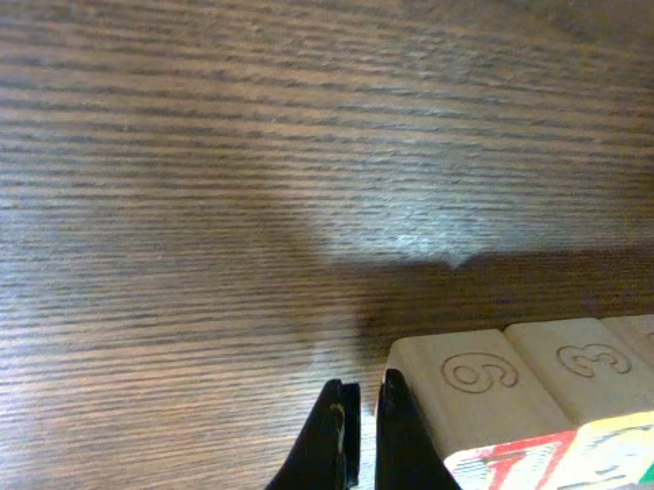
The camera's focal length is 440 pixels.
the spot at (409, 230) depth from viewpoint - 8.8 centimeters
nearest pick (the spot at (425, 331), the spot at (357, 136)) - the spot at (357, 136)
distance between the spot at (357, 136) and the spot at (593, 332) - 8.1 centimeters
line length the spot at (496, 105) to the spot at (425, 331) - 5.4 centimeters
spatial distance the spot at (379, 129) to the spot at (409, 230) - 2.2 centimeters
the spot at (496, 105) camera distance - 7.8 centimeters
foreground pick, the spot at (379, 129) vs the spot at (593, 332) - the spot at (379, 129)
